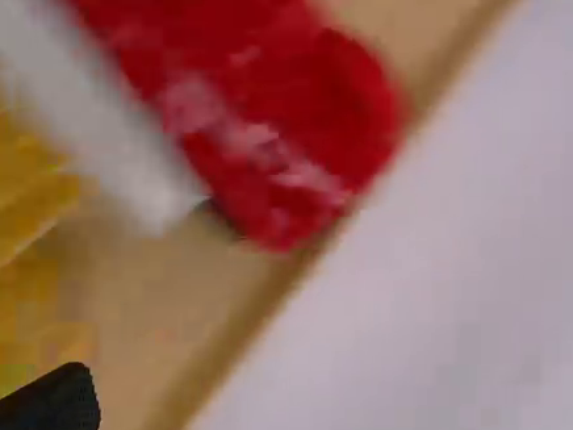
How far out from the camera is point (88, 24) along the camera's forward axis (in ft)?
0.37

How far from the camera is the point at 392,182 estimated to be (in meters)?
0.18

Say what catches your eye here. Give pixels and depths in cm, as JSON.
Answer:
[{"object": "red block", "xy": [267, 104], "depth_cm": 13.1}]

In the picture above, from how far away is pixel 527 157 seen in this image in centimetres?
20.1

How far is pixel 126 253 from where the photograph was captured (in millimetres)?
154

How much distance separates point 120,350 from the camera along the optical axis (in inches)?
6.28

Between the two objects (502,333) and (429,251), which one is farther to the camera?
(502,333)

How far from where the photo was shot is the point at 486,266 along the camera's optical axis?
0.20 m

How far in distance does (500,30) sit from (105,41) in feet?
0.47

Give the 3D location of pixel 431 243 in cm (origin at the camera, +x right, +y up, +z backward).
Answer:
(5.6, -1.1, -19.4)

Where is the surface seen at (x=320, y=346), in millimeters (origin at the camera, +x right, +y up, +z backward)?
(12, -47, -186)

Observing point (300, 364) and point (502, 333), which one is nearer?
point (300, 364)

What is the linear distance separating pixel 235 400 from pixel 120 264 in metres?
0.06

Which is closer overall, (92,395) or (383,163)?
(92,395)

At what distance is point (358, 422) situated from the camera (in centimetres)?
19.9

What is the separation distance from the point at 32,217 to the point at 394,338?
0.13 meters

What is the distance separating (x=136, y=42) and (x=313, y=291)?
101 mm

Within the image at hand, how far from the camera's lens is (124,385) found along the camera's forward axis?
0.16m
